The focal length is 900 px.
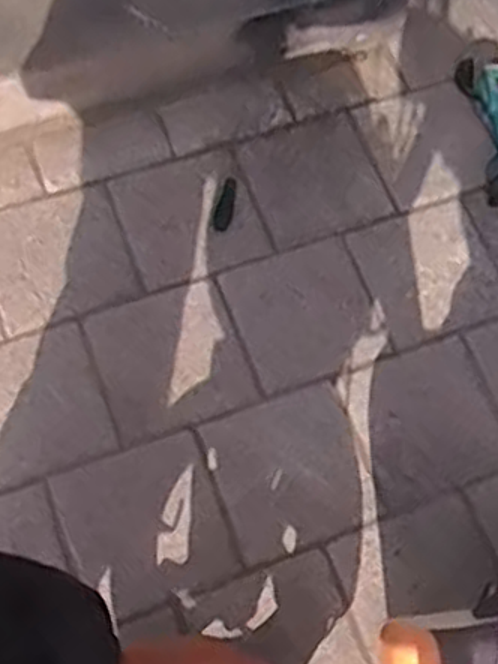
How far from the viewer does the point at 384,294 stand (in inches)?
63.81

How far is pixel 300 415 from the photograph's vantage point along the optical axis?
5.050 ft

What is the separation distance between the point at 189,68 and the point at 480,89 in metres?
0.580

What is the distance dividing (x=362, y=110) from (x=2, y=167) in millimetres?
709

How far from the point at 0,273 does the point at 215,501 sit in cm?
55.5

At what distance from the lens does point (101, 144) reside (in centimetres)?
168.9

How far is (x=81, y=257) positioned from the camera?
5.308 ft

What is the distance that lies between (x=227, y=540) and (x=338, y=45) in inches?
39.13

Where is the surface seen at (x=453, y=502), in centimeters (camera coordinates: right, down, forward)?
(34.0, 28.3, 150.7)

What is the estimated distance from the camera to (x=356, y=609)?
4.695 ft

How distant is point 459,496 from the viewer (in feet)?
4.955

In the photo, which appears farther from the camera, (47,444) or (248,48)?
(248,48)

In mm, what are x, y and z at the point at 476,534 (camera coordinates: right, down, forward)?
(372, 330, 1489)

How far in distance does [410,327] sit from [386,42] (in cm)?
62.8

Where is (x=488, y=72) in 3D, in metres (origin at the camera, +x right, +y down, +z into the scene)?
(0.471, -0.511, 1.735)

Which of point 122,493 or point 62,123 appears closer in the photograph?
point 122,493

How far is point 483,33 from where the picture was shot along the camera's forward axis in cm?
185.7

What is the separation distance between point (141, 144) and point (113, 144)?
0.176ft

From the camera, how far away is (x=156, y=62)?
1.680 m

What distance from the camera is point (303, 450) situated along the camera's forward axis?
152.2 cm

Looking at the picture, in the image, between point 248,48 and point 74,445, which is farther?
point 248,48
